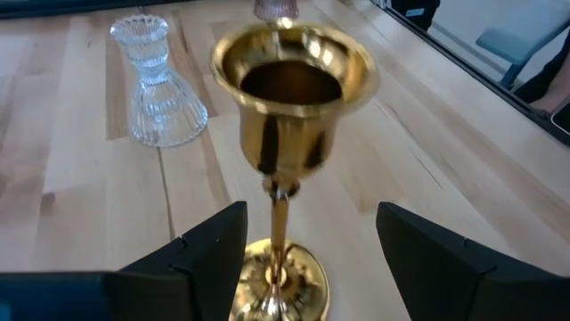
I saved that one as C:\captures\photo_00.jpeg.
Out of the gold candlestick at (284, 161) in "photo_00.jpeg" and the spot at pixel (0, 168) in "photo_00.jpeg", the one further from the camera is the spot at pixel (0, 168) in "photo_00.jpeg".
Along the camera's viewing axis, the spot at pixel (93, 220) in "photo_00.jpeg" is 8 inches out.
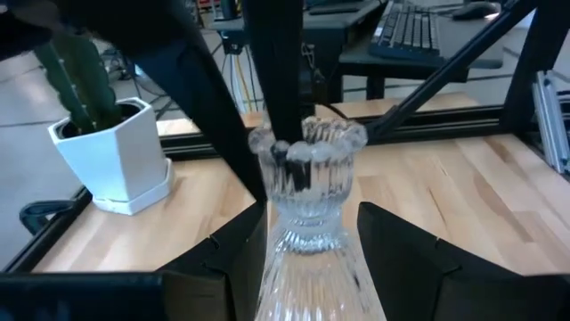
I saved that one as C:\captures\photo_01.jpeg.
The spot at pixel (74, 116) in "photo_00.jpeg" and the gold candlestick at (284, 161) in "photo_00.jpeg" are 11 inches apart.
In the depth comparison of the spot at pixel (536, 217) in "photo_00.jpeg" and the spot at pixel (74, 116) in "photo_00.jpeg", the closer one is the spot at pixel (536, 217) in "photo_00.jpeg".
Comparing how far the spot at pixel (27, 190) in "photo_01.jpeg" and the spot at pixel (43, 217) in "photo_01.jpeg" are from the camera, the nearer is the spot at pixel (43, 217) in "photo_01.jpeg".
